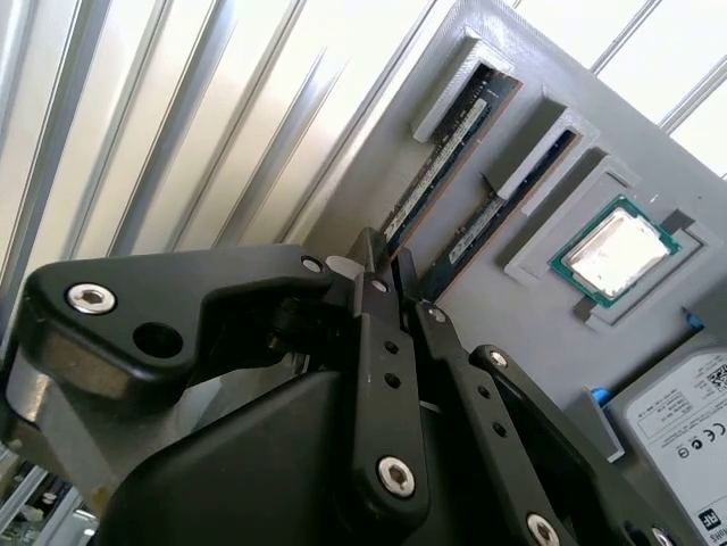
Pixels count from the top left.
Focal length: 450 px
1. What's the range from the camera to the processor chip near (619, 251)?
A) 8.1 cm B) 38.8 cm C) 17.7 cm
C) 17.7 cm
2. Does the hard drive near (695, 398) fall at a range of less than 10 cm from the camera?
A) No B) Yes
A) No
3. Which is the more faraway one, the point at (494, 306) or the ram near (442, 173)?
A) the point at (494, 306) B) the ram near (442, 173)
A) the point at (494, 306)
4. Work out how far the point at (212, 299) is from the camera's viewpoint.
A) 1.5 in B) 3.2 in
B) 3.2 in
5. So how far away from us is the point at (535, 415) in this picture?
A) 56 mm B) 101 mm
B) 101 mm
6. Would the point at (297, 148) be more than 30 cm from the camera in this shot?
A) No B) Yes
A) No
